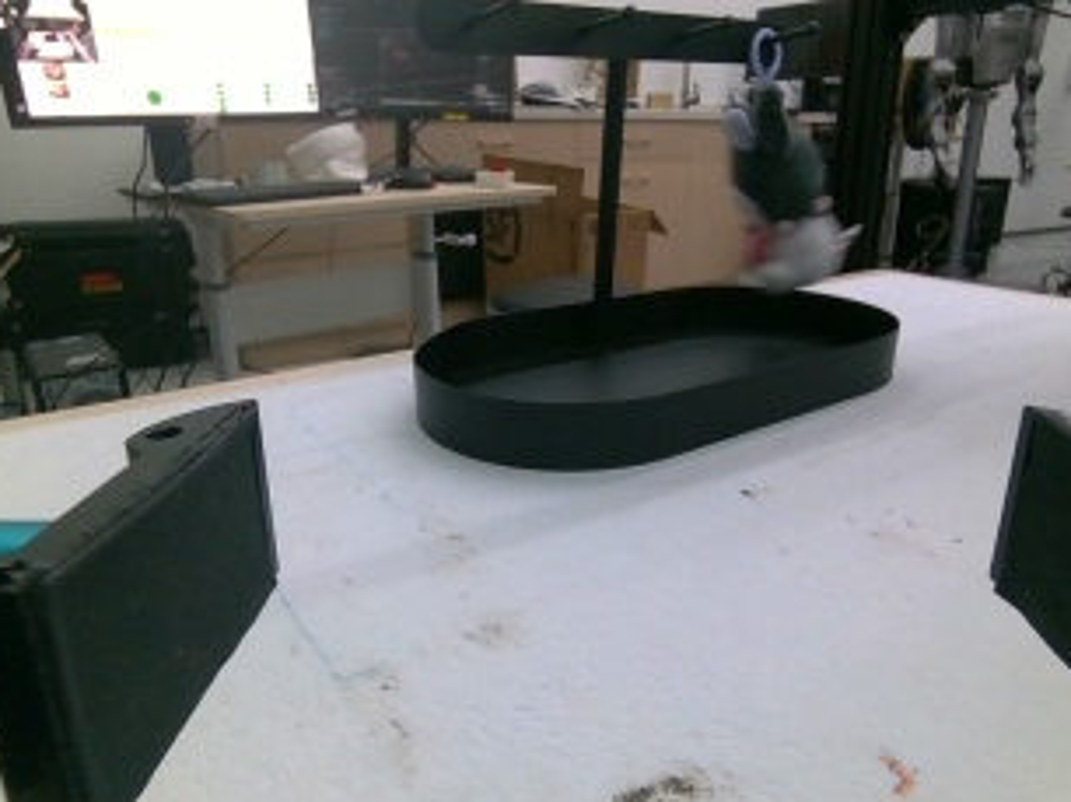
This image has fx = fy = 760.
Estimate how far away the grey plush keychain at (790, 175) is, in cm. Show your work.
True size ≈ 14.9 cm
Endpoints: (778, 42), (800, 286)
Size in pixels = √((800 - 778)² + (286 - 42)²) = 245 px
Distance from the camera = focal length × true size / size in pixels = 760 × 14.9 / 245 = 46.2 cm
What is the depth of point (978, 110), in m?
3.295
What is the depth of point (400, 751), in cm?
17.6
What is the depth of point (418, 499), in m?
0.295
